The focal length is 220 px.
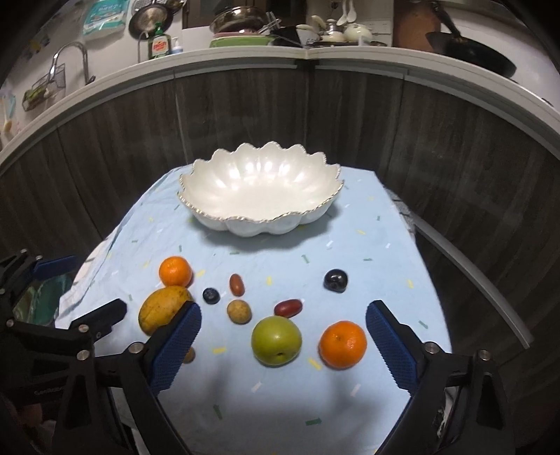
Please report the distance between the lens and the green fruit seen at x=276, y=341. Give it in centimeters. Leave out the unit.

17.0

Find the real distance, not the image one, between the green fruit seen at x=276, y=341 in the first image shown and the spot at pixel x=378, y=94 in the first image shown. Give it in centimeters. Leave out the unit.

55.5

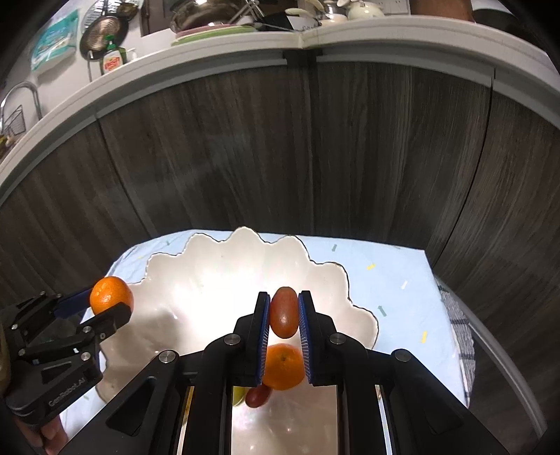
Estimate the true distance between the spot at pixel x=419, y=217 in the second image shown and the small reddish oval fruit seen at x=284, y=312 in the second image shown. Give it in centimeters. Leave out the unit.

29.8

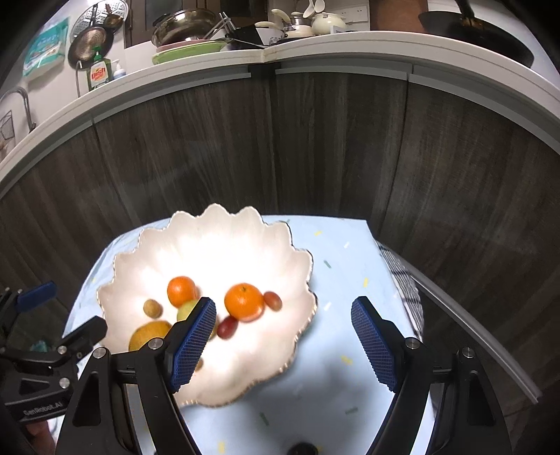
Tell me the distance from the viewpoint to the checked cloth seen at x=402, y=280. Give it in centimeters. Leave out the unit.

27.9

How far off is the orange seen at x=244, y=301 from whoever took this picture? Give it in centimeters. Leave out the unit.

23.2

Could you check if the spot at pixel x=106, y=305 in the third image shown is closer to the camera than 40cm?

yep

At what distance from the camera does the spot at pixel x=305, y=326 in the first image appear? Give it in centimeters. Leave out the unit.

22.2

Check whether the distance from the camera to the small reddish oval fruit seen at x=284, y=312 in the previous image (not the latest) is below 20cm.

yep

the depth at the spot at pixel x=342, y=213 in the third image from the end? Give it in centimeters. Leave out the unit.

37.2

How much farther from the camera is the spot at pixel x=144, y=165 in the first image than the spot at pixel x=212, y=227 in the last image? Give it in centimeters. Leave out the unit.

20.8

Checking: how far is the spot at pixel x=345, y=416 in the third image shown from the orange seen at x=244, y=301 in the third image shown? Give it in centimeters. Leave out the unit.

17.0

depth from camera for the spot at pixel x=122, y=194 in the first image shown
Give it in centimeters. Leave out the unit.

53.8

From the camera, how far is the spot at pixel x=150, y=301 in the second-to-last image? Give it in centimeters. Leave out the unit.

22.4

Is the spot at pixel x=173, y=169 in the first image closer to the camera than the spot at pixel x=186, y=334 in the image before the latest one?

nope

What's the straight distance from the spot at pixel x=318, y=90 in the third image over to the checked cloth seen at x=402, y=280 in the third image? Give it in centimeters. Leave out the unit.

37.5

